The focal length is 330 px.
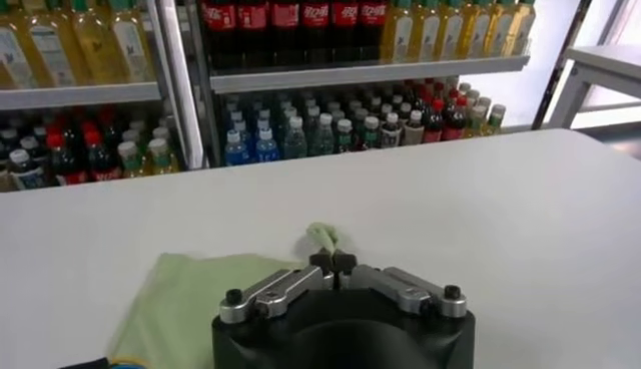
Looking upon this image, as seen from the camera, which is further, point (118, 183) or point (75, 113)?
point (75, 113)

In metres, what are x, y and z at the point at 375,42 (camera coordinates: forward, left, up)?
(0.825, -0.126, 0.363)

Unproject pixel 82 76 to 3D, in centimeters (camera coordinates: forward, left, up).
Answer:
(68.9, 50.7, 23.4)

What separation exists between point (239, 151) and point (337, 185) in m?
0.599

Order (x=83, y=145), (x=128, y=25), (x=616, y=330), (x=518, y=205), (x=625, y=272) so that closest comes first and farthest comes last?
(x=616, y=330) → (x=625, y=272) → (x=518, y=205) → (x=128, y=25) → (x=83, y=145)

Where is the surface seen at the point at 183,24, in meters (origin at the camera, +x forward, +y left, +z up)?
(0.636, 0.272, 0.316)

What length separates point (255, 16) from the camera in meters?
0.716

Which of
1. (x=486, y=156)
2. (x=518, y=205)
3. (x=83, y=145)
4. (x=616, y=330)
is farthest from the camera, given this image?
(x=83, y=145)

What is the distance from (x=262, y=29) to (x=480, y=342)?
0.741 m

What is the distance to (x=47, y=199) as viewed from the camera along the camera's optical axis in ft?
0.866

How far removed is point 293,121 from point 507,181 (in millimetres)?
622

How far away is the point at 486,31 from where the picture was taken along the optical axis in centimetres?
87.0

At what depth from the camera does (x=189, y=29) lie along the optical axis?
639mm

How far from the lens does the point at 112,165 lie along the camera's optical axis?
788 mm

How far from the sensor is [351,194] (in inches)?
11.24

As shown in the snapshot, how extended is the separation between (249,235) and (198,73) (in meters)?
0.552

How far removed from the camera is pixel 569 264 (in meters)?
0.228

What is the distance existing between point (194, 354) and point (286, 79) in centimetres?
69.0

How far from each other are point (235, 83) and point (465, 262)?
2.164ft

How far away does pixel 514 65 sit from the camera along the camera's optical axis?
930 millimetres

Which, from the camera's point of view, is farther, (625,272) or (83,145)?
(83,145)

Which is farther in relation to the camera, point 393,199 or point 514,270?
point 393,199

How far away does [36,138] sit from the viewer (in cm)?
80.2
